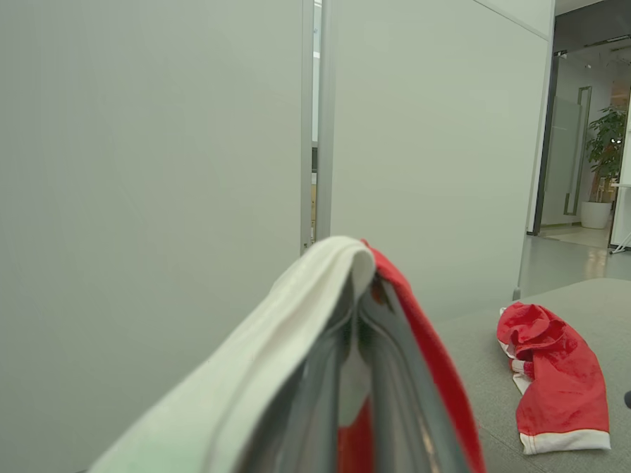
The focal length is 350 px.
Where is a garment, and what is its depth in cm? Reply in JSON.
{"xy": [558, 378], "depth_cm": 49.3}
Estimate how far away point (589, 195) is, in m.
4.516
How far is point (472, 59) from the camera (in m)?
1.093
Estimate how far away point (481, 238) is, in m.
1.276
